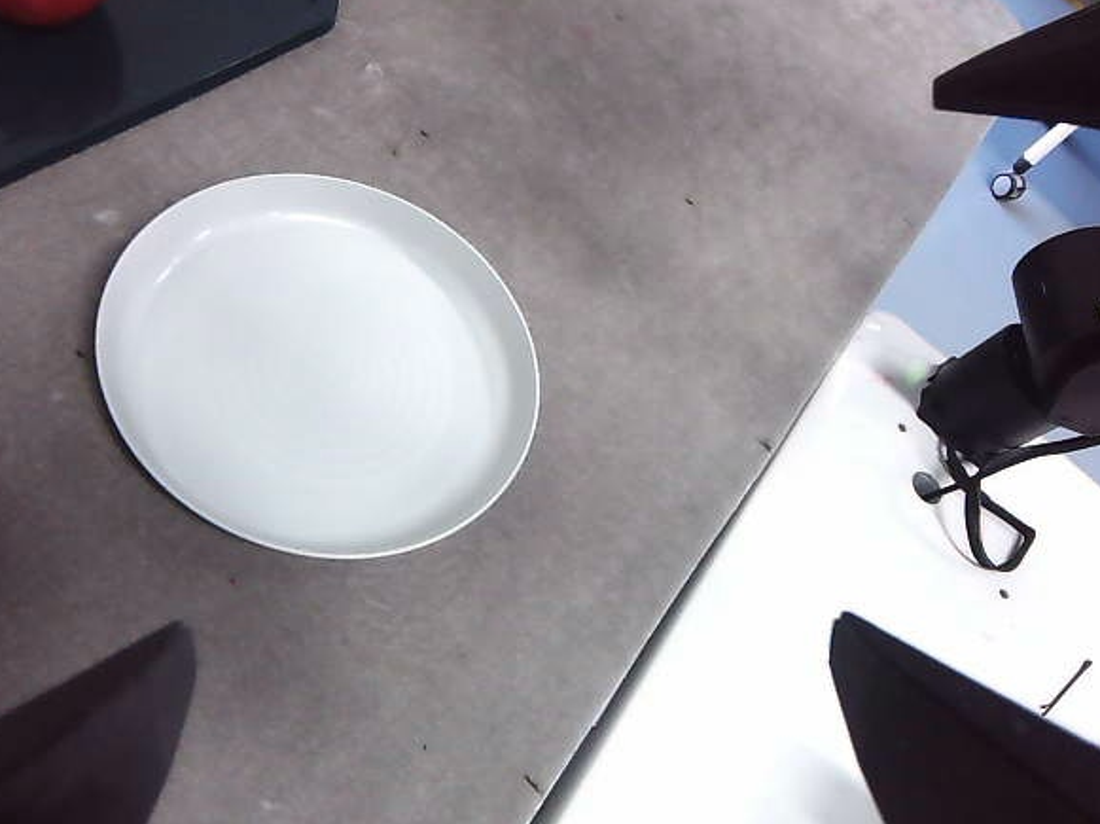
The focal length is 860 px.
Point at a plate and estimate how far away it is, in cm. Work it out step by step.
Position in the image: (319, 372)
Opposite edges: (115, 265), (520, 467)
Size in the image = √((520 - 115)² + (467 - 265)²) = 453 px
Physical size ≈ 18.7 cm
Depth = focal length · physical size / size in the image = 860 · 18.7 / 453 = 35.5 cm
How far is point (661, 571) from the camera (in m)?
0.407
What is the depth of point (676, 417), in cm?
45.1
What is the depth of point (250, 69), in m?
0.441
